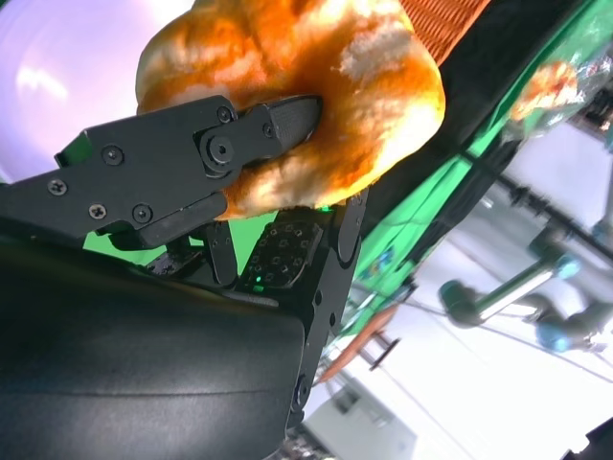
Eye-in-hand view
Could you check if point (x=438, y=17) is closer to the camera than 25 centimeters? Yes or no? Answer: no
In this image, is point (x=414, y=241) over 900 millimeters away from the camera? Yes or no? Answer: yes
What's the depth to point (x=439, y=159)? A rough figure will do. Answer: approx. 84 centimeters
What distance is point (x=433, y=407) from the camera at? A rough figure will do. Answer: approx. 179 centimeters
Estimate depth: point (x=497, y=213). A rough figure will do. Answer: approx. 152 centimeters
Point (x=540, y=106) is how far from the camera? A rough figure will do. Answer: approx. 86 centimeters
